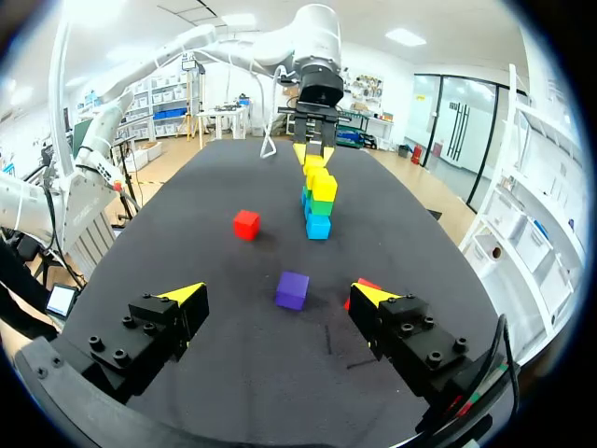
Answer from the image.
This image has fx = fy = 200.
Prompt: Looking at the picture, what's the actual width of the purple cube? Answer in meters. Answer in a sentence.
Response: The purple cube measures 0.030 meters across.

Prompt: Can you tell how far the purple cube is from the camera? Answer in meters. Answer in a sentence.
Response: From the lens, the purple cube is about 0.190 meters away.

